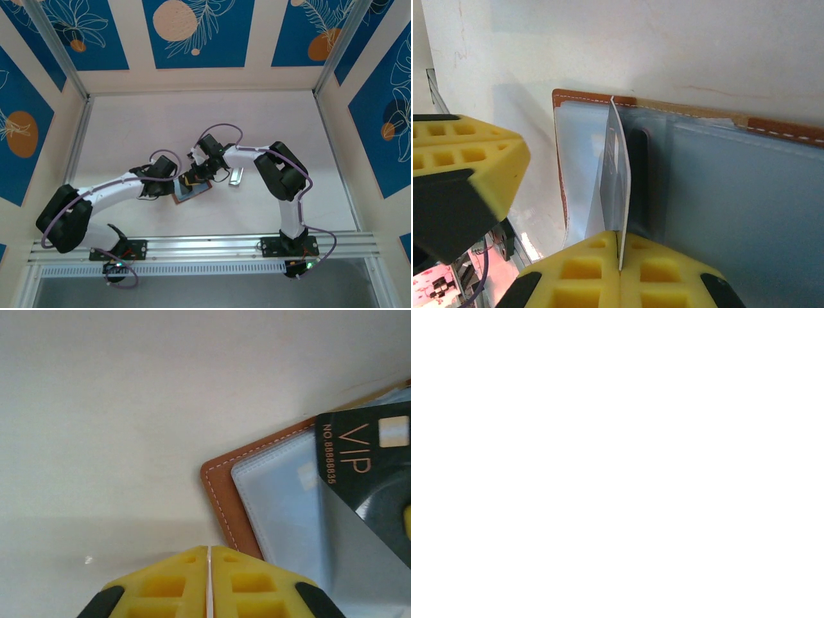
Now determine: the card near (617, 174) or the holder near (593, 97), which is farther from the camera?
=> The holder
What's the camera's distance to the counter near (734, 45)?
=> 6.8 cm
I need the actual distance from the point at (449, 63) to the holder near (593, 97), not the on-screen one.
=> 31.9 cm
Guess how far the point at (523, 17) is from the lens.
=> 15.2 cm
